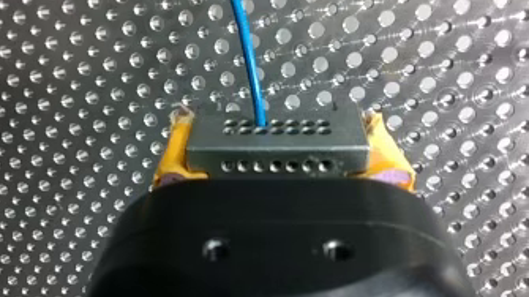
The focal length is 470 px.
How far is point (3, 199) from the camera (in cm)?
37.8
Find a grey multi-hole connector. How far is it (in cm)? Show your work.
Position in the image: (311, 144)
Opposite edges: (186, 150), (366, 138)
Size in pixels = √((366 − 186)² + (150 − 138)²) = 180 px
Real size ≈ 4.3 cm
Depth = focal length × real size ÷ size in pixels = 470 × 4.3 ÷ 180 = 11.2 cm
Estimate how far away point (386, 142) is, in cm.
12.1
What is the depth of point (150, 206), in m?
0.085
